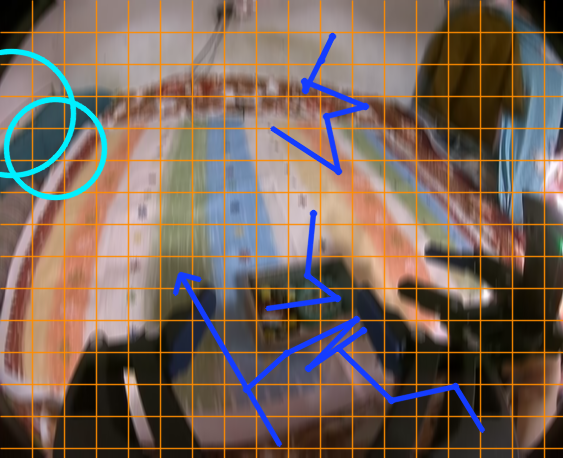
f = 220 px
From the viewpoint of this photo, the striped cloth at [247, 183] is 18 in away.
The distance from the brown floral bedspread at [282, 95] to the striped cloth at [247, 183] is 24 in.
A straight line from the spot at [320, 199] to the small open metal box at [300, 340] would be 12 in long.
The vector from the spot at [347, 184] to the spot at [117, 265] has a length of 21 in.
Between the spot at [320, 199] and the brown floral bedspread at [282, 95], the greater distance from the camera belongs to the brown floral bedspread at [282, 95].
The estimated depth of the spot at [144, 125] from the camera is 22 in.
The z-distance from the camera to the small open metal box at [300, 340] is 9 in.
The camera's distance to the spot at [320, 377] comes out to 9 in.
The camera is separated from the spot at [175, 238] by 13 in.
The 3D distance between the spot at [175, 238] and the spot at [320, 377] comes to 12 in.
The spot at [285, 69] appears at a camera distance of 33 in.
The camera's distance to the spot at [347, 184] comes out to 21 in.
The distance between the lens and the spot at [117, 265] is 11 in.
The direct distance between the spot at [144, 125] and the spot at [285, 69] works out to 28 in.
